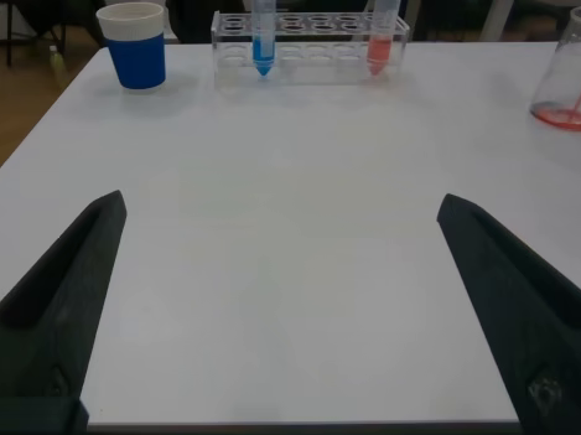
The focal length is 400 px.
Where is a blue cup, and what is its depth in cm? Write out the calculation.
Position in the image: (131, 20)
Opposite edges: (107, 46), (163, 45)
Size in the image = √((163 − 107)² + (46 − 45)²) = 56 px
True size ≈ 6.4 cm
Distance from the camera = focal length × true size / size in the image = 400 × 6.4 / 56 = 45.7 cm
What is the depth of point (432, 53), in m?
0.598
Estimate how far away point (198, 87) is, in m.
0.513
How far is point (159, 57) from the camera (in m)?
0.485
